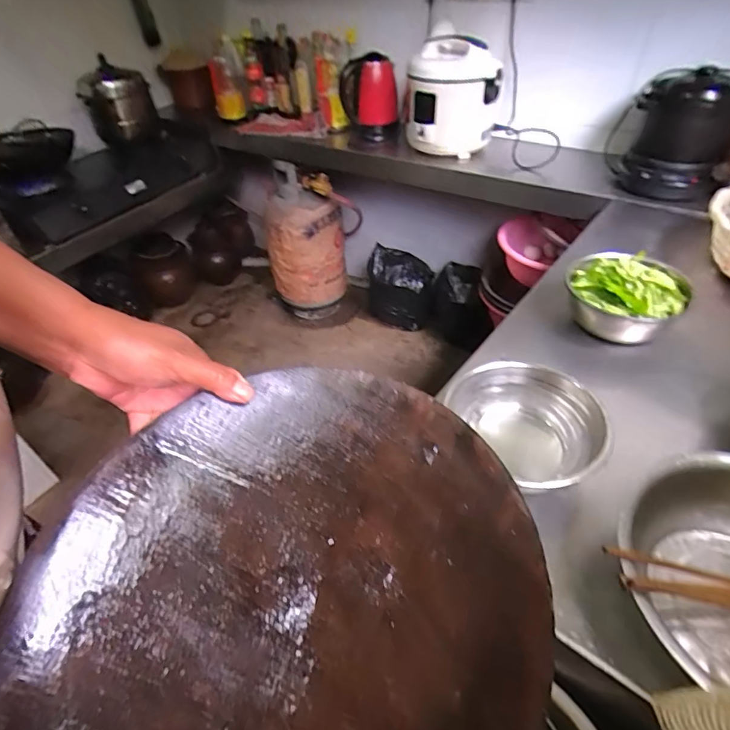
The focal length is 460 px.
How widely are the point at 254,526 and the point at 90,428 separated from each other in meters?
1.587

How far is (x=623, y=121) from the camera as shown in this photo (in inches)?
47.01

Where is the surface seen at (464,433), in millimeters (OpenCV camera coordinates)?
(92, 63, 420)

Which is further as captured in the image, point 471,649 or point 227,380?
point 471,649

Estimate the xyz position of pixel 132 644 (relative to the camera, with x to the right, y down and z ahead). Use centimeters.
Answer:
(-15.0, 18.0, 29.1)

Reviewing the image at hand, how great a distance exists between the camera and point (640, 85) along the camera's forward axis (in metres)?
1.224

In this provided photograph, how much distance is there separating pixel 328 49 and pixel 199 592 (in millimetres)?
1764

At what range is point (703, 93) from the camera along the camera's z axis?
106.1cm

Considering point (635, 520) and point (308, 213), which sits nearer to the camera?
point (635, 520)

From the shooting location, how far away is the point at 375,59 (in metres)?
1.432

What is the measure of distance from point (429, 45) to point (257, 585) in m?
1.486

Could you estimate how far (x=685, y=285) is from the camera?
2.322 feet

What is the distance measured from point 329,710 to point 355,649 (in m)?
0.043

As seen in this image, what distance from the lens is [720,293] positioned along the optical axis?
2.820 feet

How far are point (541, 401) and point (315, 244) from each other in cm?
136.2

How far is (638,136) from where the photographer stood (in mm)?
1235

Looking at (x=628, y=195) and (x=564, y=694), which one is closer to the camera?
(x=564, y=694)

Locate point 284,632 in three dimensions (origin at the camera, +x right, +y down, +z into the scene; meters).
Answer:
(-0.058, 0.196, 0.329)

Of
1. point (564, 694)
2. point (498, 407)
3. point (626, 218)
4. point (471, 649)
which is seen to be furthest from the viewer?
point (626, 218)

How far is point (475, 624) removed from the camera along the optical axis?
38.3 centimetres

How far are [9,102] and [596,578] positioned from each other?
2239mm

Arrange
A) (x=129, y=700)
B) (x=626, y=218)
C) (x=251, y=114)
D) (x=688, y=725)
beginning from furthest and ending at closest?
(x=251, y=114) > (x=626, y=218) > (x=129, y=700) > (x=688, y=725)

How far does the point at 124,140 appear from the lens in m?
1.708
